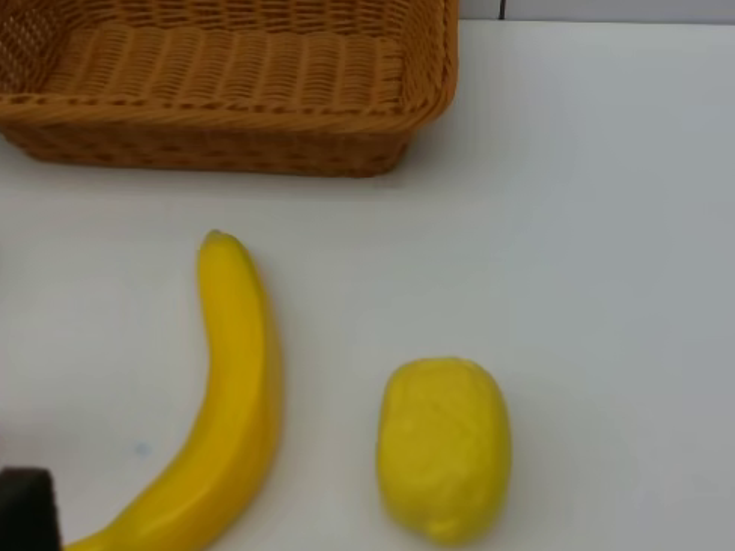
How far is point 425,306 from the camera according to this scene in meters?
0.488

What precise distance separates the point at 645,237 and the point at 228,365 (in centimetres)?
24.8

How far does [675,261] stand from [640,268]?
0.021m

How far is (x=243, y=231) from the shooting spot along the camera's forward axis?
1.747 ft

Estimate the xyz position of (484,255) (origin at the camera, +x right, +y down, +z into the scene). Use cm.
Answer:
(6.6, -1.2, 51.1)

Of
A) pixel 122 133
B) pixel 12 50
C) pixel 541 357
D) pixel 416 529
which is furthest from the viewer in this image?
pixel 12 50

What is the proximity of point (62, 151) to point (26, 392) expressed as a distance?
157mm

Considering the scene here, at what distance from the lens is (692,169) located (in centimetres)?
55.2

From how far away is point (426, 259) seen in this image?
511 mm

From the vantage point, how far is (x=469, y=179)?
0.555 m

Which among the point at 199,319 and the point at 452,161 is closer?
the point at 199,319

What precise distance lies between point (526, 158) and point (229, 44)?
226mm

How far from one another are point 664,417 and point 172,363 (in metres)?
0.247

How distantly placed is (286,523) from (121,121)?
0.768 feet

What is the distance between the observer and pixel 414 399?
15.04 inches

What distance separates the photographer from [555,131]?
22.95 inches

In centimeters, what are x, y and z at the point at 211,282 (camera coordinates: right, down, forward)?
(-8.0, 0.3, 46.8)

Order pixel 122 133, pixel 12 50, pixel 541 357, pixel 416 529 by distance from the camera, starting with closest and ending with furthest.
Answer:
1. pixel 416 529
2. pixel 541 357
3. pixel 122 133
4. pixel 12 50

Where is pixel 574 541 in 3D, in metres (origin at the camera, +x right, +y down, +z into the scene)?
(0.090, 0.116, 0.394)

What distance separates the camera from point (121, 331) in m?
0.486

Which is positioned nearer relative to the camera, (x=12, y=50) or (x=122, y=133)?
(x=122, y=133)

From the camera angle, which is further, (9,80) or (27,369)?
(9,80)

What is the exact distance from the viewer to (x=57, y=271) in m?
0.518
